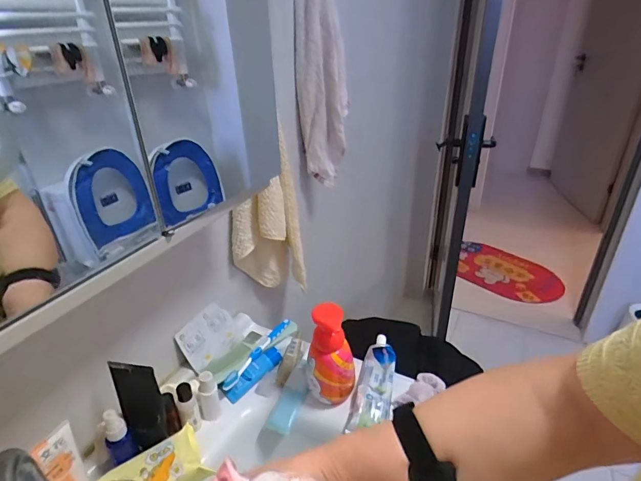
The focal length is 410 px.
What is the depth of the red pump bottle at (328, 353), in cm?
59.2
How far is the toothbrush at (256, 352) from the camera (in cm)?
69.1
